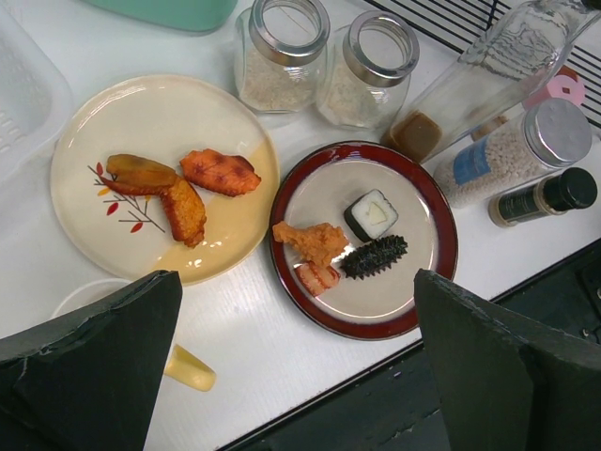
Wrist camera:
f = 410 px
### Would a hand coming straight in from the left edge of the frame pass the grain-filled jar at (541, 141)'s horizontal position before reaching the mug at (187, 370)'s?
No

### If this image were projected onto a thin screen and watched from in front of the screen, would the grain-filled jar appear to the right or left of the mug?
Right

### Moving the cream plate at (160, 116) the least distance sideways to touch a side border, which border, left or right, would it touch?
Left

